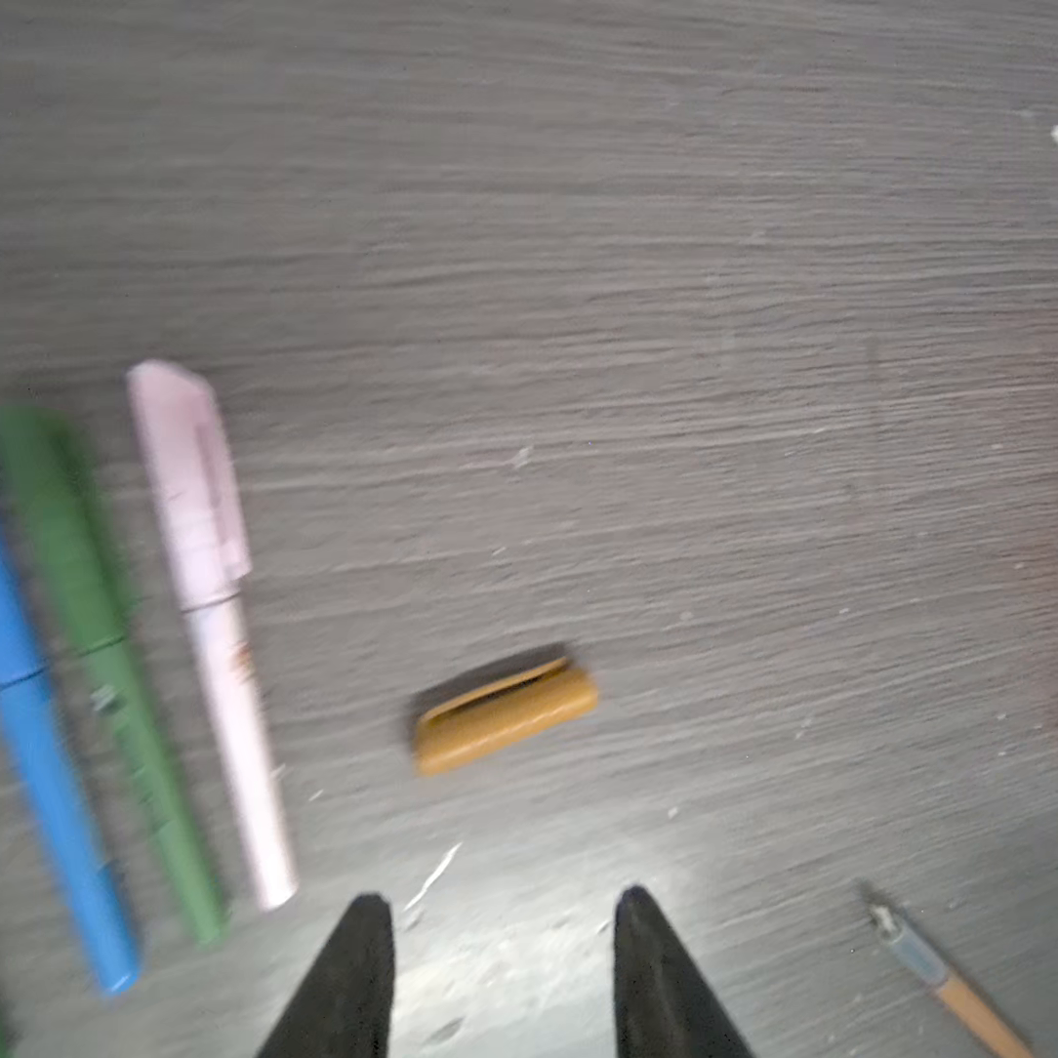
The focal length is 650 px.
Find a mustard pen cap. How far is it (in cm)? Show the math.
Pixel: (505, 715)
Edges: (412, 750), (588, 675)
Apparent size = sqrt((588 - 412)^2 + (750 - 675)^2) = 191 px
True size: about 5.7 cm
Distance = focal length * true size / apparent size = 650 * 5.7 / 191 = 19.4 cm
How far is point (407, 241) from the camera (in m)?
0.192
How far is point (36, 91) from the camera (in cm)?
16.4
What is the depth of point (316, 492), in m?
0.187
